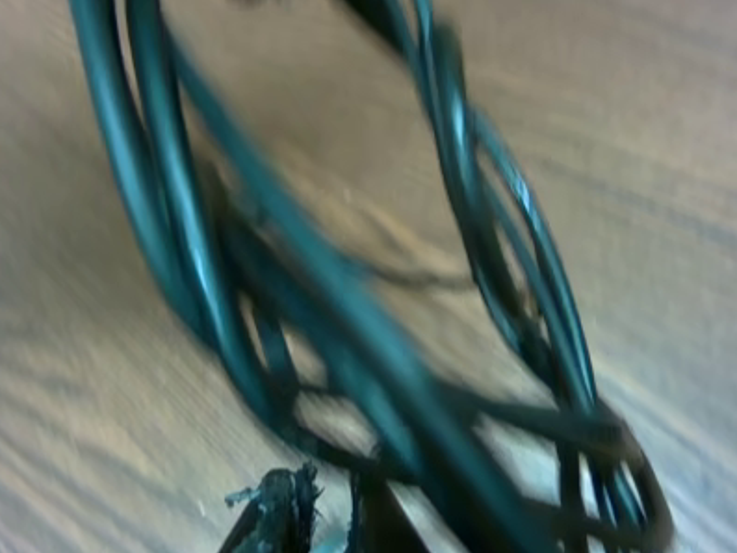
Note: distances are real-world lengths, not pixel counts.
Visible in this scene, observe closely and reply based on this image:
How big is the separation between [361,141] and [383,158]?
18 mm

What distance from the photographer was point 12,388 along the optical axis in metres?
0.28

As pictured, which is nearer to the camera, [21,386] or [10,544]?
[10,544]

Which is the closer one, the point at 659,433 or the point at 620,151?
the point at 659,433

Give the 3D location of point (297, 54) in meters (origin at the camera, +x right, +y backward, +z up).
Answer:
(-0.044, -0.375, 0.138)

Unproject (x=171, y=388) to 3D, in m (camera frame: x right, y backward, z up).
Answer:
(-0.091, -0.274, -0.052)

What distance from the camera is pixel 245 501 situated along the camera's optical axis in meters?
0.25

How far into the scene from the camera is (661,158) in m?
0.32

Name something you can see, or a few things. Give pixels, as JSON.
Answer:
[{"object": "twisted strands", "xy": [362, 305]}]

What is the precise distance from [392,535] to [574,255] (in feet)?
0.81

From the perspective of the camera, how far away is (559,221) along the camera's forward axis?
0.30 meters

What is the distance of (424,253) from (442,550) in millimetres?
134

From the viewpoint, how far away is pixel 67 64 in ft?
1.28

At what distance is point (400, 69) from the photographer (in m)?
0.36

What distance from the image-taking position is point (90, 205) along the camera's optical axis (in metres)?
0.33

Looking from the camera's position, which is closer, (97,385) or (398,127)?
(97,385)

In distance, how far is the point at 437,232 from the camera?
0.30 m

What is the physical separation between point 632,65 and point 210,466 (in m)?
0.31
